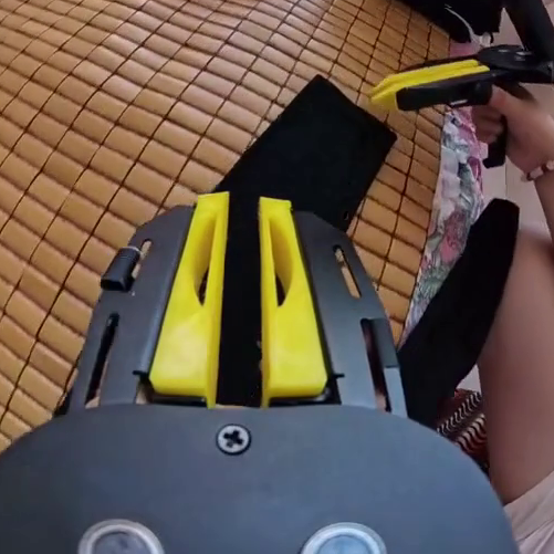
Work out how far pixel (232, 313) is from the camera's viewpoint. [inches]
Answer:
9.0 inches.
In the actual world, pixel (417, 359) is how far from pixel (434, 320)? [inches]
Answer:
1.4 inches.
Need depth of pixel (474, 249) from the camera. [inches]
Answer:
10.7 inches.
How far off is pixel (483, 92) from pixel (502, 97)? [inches]
Answer:
1.1 inches.
In terms of depth, which comes first from the camera: pixel (502, 97) or pixel (453, 306)?
Answer:
Pixel (502, 97).
Tell me how far into the scene pixel (483, 92) sits, measured from the camera. [inches]
Answer:
7.3 inches.
Depth to pixel (434, 320), please. [inches]
Answer:
9.8 inches.
